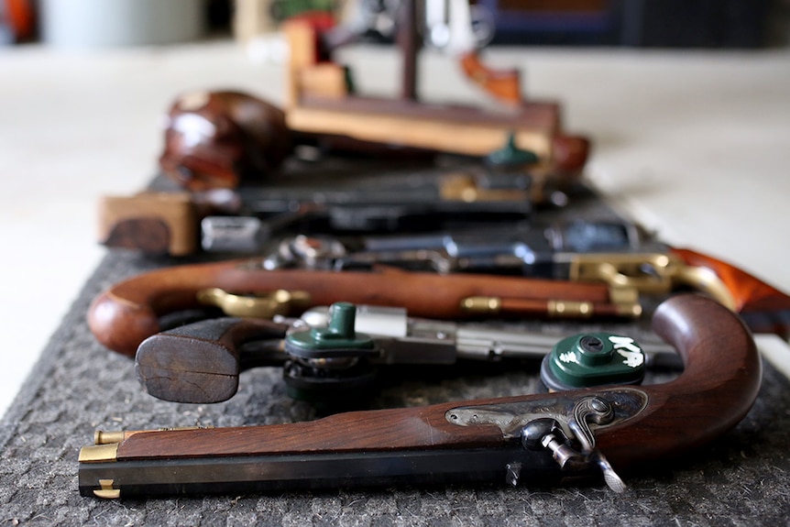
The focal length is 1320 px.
1. What is the real-world size of the curved wooden pistol grip located at 429,428 at its longest? Give it in centimetres. Answer in JSON.
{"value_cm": 36.6}
2. Compare the depth of the curved wooden pistol grip located at 429,428 and the wooden block located at 149,223; which is closer to the camera? Answer in JSON.
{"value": "curved wooden pistol grip"}
3. Give me the depth of the antique pistol located at 459,433. Give it in centimetres. Answer in JSON.
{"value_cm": 73.4}
4. how big is the antique pistol located at 459,433 lengthwise
Give it in centimetres. Answer in JSON.
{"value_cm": 38.3}
